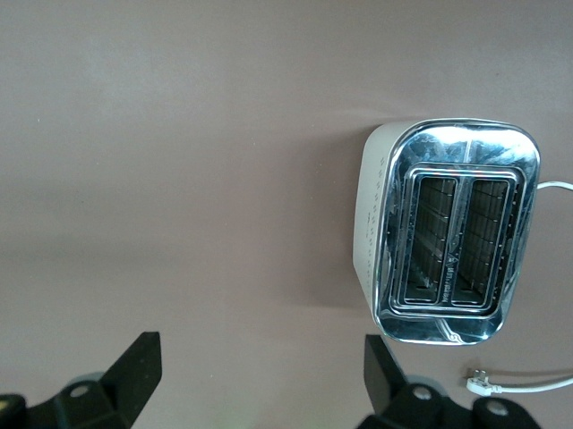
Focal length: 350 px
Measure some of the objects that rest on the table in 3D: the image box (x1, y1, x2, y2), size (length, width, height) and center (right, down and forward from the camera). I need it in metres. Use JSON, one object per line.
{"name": "white chrome toaster", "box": [353, 119, 540, 345], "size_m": [0.240, 0.156, 0.181], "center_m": [0.174, 0.006, 0.443]}

